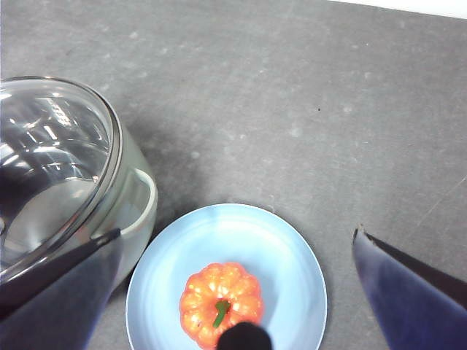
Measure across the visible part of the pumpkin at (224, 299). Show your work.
Actual size ~ 7.8 cm
Opposite edges: (181, 324), (257, 280)
Size in pixels = sqrt((257 - 181)**2 + (324 - 280)**2) = 88 px
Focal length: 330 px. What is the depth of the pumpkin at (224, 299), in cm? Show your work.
Depth = focal length * actual size / size in pixels = 330 * 7.8 / 88 = 29.2 cm
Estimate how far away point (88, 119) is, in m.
0.357
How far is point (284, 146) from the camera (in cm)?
45.3
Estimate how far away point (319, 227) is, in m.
0.386
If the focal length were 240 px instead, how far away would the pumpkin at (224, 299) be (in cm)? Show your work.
Depth = focal length * actual size / size in pixels = 240 * 7.8 / 88 = 21.3 cm
